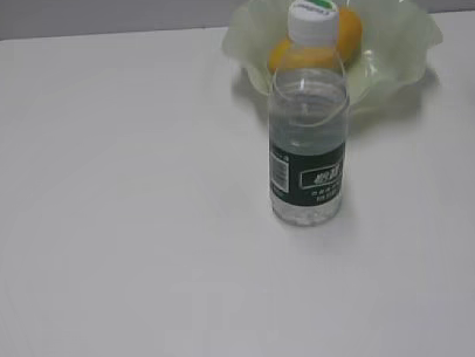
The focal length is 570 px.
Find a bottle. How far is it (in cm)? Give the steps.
Pixel: (309, 103)
Opposite edges: (269, 111), (348, 111)
Apparent size = 348 − 269 = 79 px
Physical size ≈ 5.5 cm
Depth = focal length × physical size / apparent size = 570 × 5.5 / 79 = 39.7 cm
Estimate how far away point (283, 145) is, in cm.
41.6
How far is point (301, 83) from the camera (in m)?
0.39
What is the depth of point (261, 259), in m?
0.45
